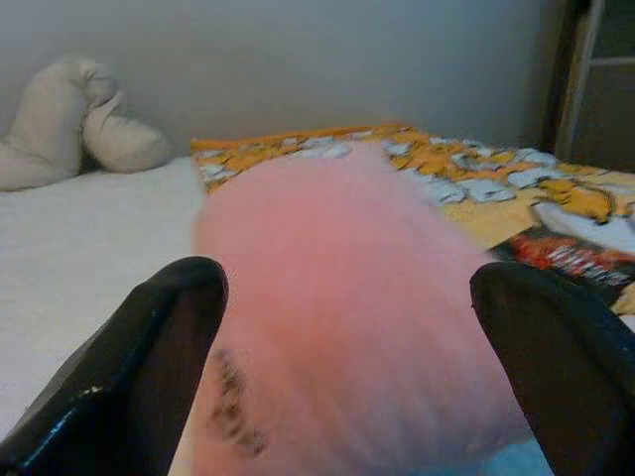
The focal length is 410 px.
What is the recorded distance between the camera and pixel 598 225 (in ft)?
1.728

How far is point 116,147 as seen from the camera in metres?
1.054

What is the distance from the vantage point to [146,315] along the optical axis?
0.069 meters

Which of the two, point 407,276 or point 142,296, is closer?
point 142,296

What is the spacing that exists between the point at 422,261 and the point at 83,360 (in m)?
0.213

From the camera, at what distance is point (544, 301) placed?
0.077 metres

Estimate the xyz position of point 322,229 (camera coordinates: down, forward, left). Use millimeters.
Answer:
(-6, 280, 0)

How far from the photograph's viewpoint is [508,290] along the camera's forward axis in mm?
90

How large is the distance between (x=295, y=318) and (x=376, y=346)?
47 millimetres

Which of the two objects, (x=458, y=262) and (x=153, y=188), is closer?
(x=458, y=262)

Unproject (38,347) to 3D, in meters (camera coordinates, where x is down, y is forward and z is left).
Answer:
(0.113, 0.413, 0.294)

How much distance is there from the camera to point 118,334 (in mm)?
65

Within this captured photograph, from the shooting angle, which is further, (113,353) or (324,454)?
(324,454)

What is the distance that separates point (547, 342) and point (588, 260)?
18.20 inches

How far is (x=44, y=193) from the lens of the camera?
945 mm

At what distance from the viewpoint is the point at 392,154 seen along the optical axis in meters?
1.075

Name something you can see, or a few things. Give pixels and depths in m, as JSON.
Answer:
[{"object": "pillow", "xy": [347, 326], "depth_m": 0.219}]

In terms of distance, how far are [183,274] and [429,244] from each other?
206mm
